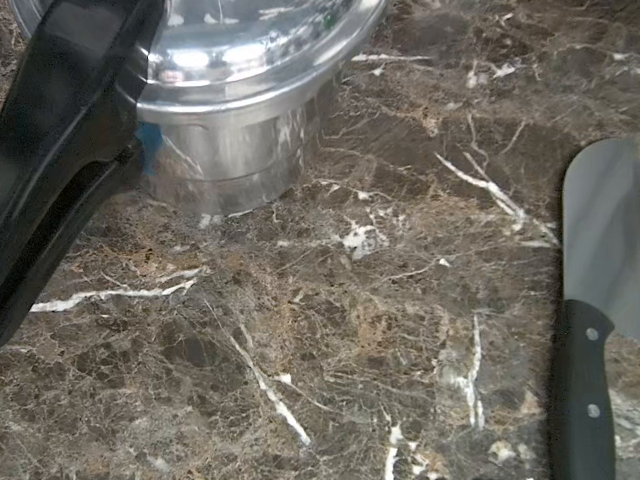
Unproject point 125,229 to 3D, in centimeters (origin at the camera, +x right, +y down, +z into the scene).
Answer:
(-15.4, -0.7, 32.2)

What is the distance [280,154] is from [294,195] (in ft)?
0.232

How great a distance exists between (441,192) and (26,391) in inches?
13.45

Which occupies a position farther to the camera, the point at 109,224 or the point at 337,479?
the point at 109,224

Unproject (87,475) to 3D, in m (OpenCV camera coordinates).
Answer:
(-0.155, 0.148, 0.259)

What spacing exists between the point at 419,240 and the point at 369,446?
0.147 m

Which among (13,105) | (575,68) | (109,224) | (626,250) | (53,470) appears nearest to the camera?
(13,105)

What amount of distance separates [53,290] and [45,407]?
8.1cm

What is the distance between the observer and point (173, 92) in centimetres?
19.1

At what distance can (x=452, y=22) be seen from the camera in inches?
17.02

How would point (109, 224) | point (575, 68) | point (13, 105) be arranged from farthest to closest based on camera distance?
point (575, 68), point (109, 224), point (13, 105)

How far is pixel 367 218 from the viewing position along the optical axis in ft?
1.159

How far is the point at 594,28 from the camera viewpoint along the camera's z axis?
0.446 m

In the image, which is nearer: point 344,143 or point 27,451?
point 27,451

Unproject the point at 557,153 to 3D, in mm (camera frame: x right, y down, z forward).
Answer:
(183, -63, 395)

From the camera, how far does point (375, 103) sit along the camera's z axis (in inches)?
15.44

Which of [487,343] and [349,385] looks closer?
[349,385]

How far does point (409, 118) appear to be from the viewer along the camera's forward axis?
0.391 m

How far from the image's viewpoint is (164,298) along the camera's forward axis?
30.8cm

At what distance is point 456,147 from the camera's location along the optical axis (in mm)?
386

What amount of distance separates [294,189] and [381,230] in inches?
2.91

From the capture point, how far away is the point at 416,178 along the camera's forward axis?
371mm

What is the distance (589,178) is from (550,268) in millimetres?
79
